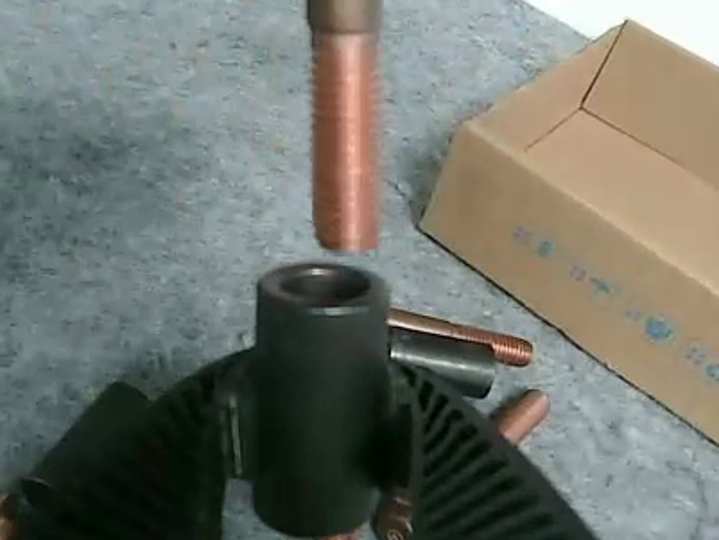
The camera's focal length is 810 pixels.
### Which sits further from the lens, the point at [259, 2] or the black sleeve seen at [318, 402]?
The point at [259, 2].

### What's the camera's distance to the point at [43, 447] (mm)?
215 millimetres.

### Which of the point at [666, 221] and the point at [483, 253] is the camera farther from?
The point at [666, 221].

